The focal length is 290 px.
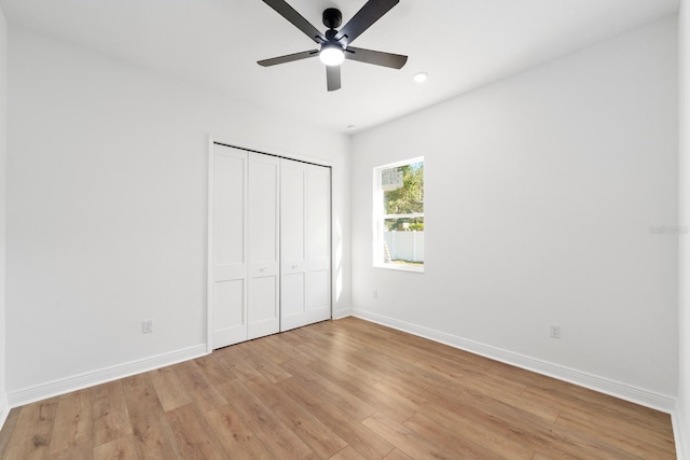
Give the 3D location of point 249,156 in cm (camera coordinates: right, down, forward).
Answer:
(-113, -87, 346)

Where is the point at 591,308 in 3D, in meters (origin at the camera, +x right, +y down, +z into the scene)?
(2.03, 0.65, 2.40)

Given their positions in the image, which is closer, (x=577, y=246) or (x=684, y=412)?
(x=684, y=412)

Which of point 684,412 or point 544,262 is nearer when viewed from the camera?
point 684,412

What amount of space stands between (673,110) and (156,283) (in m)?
4.40

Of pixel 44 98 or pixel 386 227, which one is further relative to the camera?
pixel 386 227

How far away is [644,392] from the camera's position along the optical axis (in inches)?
84.4

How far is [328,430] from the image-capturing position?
1888 mm

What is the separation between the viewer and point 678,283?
2027mm

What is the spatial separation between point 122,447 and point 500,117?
3.95m

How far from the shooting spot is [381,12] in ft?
5.44

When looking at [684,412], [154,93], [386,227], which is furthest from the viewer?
[386,227]

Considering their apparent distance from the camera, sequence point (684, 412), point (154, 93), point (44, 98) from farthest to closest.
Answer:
point (154, 93)
point (44, 98)
point (684, 412)

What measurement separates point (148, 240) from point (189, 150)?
99 cm

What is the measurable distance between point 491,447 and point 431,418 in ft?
1.26

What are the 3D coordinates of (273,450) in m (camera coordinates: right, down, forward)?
(-0.42, 1.30, 1.72)

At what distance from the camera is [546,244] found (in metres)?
2.64

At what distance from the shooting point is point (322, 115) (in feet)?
12.4

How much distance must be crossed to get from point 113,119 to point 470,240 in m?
3.62

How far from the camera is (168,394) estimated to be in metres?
2.30

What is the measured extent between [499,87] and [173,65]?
10.3 ft

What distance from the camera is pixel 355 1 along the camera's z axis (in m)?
1.93

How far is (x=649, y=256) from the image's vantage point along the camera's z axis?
2.15 m
